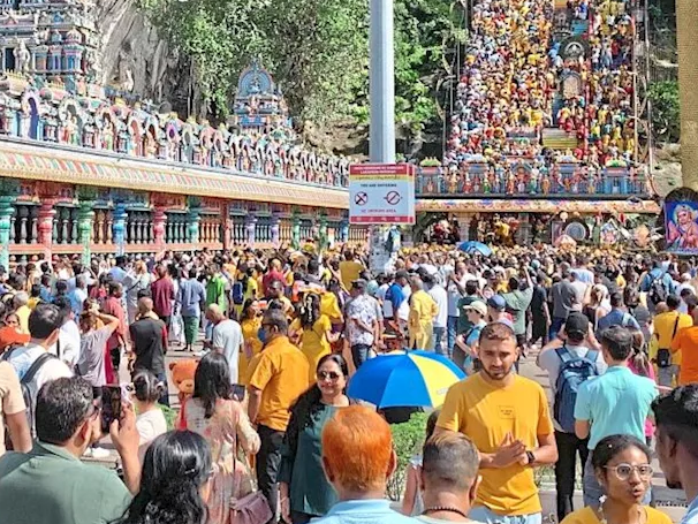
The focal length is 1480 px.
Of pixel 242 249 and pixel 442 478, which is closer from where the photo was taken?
pixel 442 478

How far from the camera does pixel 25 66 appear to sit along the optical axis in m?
28.6

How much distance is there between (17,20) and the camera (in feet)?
94.7

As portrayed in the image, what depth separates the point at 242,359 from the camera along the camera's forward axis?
10094mm

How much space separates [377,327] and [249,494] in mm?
6648

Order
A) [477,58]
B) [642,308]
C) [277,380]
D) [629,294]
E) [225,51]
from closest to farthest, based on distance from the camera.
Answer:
1. [277,380]
2. [642,308]
3. [629,294]
4. [225,51]
5. [477,58]

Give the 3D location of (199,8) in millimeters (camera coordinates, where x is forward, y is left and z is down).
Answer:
(34289, 3477, -5928)

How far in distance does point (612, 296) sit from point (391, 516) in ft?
33.3

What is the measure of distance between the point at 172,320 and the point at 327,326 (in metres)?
6.93

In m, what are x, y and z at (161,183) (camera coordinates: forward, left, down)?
(25.76, 3.27, -1.36)

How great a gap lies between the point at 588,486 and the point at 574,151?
117 feet

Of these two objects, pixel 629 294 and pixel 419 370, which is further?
pixel 629 294

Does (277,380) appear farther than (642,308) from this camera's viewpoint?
No

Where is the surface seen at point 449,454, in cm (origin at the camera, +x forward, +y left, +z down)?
(386, -25, 49)

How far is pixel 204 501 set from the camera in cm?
366

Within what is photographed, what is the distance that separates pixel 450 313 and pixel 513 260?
20.9 ft

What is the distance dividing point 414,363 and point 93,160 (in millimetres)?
17745

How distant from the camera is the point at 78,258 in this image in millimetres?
21705

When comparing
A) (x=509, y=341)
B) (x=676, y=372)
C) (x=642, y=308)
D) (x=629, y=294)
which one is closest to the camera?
(x=509, y=341)

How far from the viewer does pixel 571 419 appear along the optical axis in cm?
783

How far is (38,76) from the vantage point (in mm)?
27943

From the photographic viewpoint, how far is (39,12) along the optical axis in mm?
28811

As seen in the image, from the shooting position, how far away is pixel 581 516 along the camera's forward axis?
173 inches
